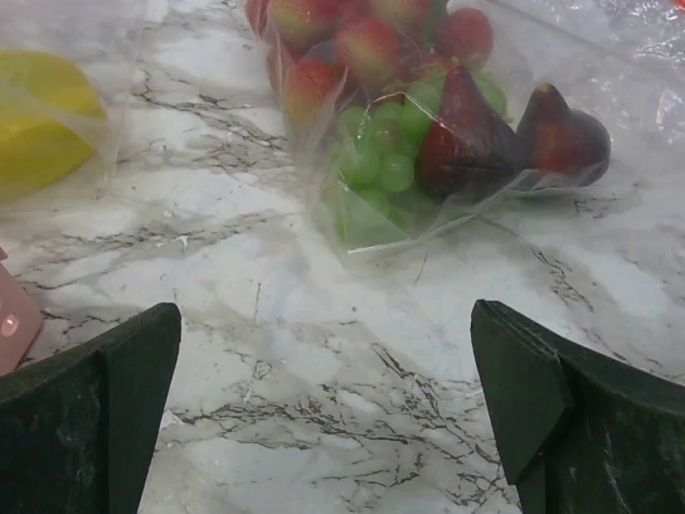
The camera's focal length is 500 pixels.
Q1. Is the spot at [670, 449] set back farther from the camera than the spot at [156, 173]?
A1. Nope.

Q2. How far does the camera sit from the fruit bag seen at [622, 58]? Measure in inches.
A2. 10.8

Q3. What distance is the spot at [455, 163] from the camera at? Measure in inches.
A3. 8.5

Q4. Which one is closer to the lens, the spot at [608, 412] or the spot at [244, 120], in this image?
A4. spot at [608, 412]

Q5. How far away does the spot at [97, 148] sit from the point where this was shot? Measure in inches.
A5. 11.0

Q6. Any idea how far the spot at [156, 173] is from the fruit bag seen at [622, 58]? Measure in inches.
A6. 10.7

